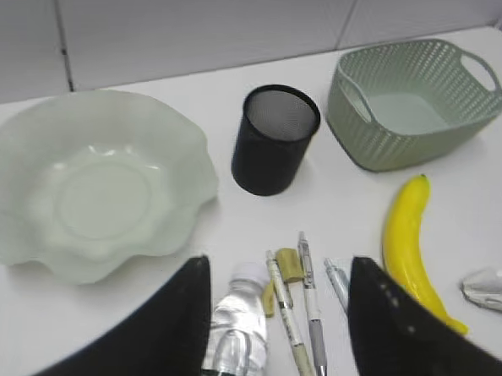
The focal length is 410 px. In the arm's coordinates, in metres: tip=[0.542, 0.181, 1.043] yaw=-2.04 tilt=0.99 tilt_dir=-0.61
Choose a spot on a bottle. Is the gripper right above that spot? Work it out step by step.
Bottle: pixel (237, 334)
Spot straight below the gripper: below the image
Offset right in the image ≈ 0.019 m
Offset up in the image ≈ 0.045 m
Image right, in the arm's axes = (cos(yaw), sin(yaw)) = (cos(-2.04), sin(-2.04)) = (-0.452, -0.892)
Image up, in the arm's axes = (-sin(yaw), cos(yaw)) = (0.892, -0.452)
Move = offset right * image right + offset up * image up = 0.019 * (-0.452, -0.892) + 0.045 * (0.892, -0.452) = (0.032, -0.037) m
Target = tip + move = (0.542, 0.181) + (0.032, -0.037) = (0.574, 0.144) m
Length of the move = sqrt(0.032^2 + (-0.037)^2) = 0.049 m
Lined up (within 0.02 m)? 0.049 >= 0.02, so no
